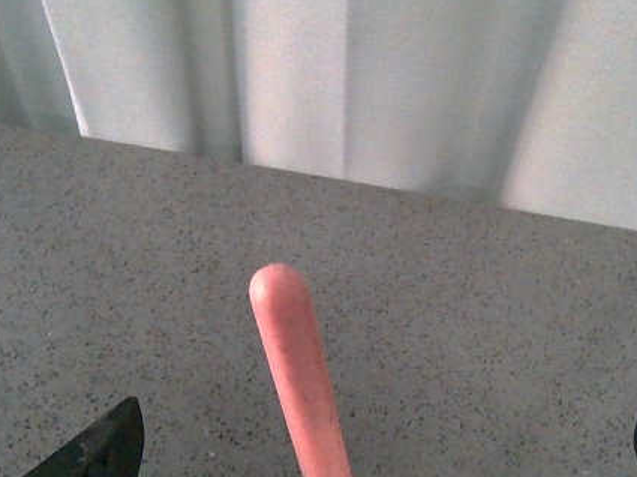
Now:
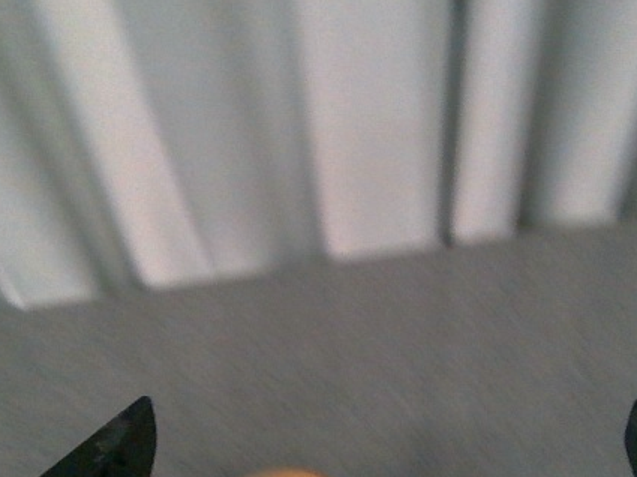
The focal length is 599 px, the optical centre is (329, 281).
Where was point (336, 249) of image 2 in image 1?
[520, 194]
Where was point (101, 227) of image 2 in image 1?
[215, 60]
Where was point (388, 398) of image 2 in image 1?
[553, 438]
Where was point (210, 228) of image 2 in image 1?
[360, 103]
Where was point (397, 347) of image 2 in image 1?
[582, 362]
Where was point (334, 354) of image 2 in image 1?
[484, 340]
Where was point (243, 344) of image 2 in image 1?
[356, 279]
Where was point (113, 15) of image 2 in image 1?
out of view
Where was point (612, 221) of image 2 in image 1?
out of view
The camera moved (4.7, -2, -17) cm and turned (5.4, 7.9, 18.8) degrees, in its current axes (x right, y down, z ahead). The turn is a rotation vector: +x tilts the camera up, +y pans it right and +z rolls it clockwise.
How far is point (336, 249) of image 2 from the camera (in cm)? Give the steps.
In image 1: (520, 194)
Lens distortion: small
With the camera's turn undone = (520, 194) rotated by (-5.4, -7.9, -18.8) degrees = (405, 211)
Disparity in x = 405 - 336 = 69 px
Pixels from centre = 405 - 329 = 76 px
Depth = (focal length * move right - pixels from centre * move ahead) / disparity = (599 * 4.7 - 76 * (-17)) / 69 = (2815.3 - (-1292)) / 69 = 4107.3 / 69 = 59.5 cm
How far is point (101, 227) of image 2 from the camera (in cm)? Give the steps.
In image 1: (215, 60)
Lens distortion: small
With the camera's turn undone = (215, 60) rotated by (-5.4, -7.9, -18.8) degrees = (74, 175)
Disparity in y = 175 - 227 = -52 px
Pixels from centre = 175 - 281 = -106 px
Depth = (focal length * move down - pixels from centre * move ahead) / disparity = (599 * (-2) - (-106) * (-17)) / (-52) = (-1198 - 1802) / (-52) = -3000 / (-52) = 57.7 cm
